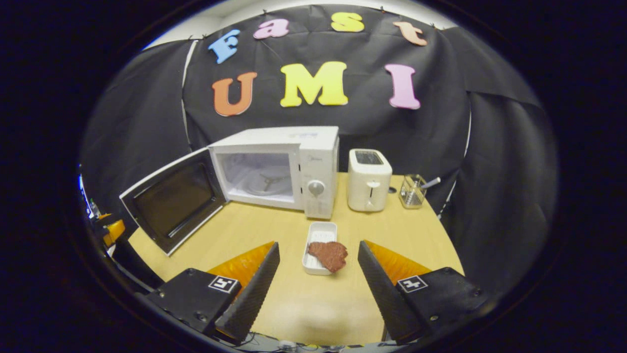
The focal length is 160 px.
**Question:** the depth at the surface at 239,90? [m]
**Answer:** 0.753 meters.

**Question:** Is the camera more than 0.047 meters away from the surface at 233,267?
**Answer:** Yep.

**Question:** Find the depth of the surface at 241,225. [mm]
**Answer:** 443 millimeters.

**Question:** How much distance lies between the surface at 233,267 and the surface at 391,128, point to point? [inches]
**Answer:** 34.2 inches.

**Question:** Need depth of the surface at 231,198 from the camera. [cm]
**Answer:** 54.2 centimeters.

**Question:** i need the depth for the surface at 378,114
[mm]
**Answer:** 710 millimeters.

